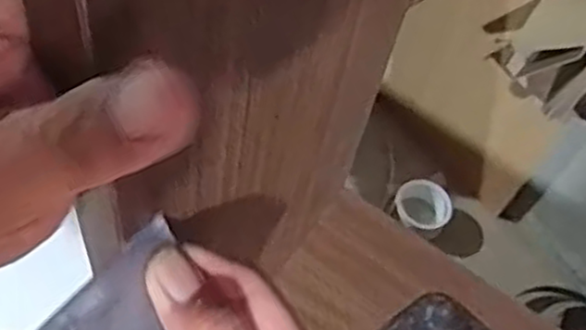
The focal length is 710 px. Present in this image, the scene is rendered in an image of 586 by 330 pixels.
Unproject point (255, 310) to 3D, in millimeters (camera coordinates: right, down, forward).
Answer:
(-15, 55, 284)

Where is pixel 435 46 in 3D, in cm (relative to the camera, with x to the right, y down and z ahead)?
(27.5, -23.4, 140.4)

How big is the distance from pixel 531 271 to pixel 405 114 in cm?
40.3

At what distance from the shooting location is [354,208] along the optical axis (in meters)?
0.62

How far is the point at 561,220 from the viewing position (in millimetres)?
1457

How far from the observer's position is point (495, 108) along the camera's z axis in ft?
4.58

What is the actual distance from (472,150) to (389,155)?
0.606 ft

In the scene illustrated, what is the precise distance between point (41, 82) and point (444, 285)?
47.4cm

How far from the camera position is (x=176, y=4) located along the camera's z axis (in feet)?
0.59

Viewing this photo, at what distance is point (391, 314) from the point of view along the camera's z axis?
581 millimetres

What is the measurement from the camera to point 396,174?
1631 millimetres

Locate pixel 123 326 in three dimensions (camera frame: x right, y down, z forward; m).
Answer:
(-0.060, 0.056, 0.254)

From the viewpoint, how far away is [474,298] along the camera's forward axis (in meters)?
0.59

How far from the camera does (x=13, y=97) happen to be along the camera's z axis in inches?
6.86

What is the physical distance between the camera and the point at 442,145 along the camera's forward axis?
5.079 ft
